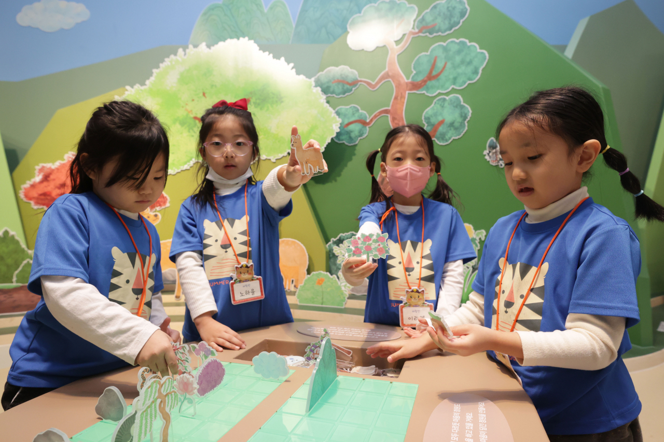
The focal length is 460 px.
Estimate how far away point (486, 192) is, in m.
2.050
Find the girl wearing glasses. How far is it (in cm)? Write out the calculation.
Location: (234, 231)
Edge pixels: (225, 347), (241, 100)
Apparent size = sqrt((241 - 225)^2 + (347 - 100)^2) = 248 px
Physical size: about 59.2 cm
Depth = focal length * physical size / apparent size = 460 * 59.2 / 248 = 109.8 cm
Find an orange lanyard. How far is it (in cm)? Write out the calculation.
Location: (536, 271)
Edge pixels: (496, 329), (586, 196)
Apparent size = sqrt((586 - 496)^2 + (329 - 196)^2) = 161 px
Physical size: about 28.5 cm
Depth = focal length * physical size / apparent size = 460 * 28.5 / 161 = 81.4 cm
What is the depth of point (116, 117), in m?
0.804
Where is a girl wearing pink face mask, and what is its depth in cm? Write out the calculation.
Location: (412, 231)
Edge pixels: (410, 124), (412, 333)
Apparent size = sqrt((412 - 410)^2 + (333 - 124)^2) = 209 px
Physical size: about 52.1 cm
Depth = focal length * physical size / apparent size = 460 * 52.1 / 209 = 114.7 cm
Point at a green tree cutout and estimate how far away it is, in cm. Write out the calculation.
Location: (233, 84)
Edge pixels: (127, 87), (331, 108)
Apparent size = sqrt((331 - 127)^2 + (108 - 87)^2) = 205 px
Physical size: about 107.5 cm
Depth = focal length * physical size / apparent size = 460 * 107.5 / 205 = 241.2 cm
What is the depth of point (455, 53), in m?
2.087
